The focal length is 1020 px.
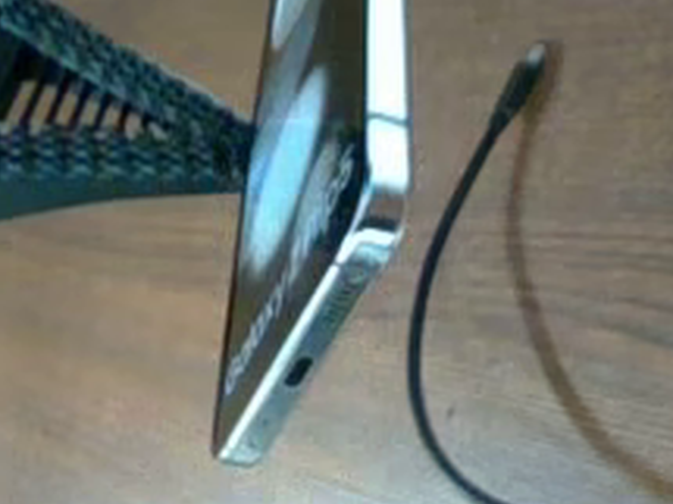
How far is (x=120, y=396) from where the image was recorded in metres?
0.50

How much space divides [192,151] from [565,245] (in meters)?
0.14

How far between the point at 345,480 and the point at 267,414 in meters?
0.22

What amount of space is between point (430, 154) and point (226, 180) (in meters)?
0.16

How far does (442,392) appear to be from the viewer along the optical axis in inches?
13.74

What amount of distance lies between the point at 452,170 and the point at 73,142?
175 millimetres

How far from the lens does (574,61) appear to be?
1.064ft

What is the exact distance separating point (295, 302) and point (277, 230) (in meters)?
0.03

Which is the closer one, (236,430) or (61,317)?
(236,430)

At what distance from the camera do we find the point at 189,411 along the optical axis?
17.99 inches

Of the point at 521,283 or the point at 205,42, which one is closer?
the point at 521,283

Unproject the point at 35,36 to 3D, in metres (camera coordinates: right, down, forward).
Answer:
(-0.066, -0.048, 0.225)

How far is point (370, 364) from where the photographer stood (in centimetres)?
37.7

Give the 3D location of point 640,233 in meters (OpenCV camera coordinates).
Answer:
(0.091, -0.006, 0.299)

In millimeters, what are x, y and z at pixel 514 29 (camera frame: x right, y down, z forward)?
(62, -77, 345)

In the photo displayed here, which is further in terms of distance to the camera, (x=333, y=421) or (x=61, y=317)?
(x=61, y=317)

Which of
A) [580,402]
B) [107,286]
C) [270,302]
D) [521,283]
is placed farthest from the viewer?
[107,286]

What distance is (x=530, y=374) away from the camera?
32.3 cm

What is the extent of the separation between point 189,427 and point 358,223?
34.1 centimetres

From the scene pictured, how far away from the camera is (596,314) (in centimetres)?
30.7

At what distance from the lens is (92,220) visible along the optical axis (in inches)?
21.37

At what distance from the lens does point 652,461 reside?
0.29 m

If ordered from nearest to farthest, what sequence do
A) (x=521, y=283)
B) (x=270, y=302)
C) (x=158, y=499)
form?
1. (x=270, y=302)
2. (x=521, y=283)
3. (x=158, y=499)
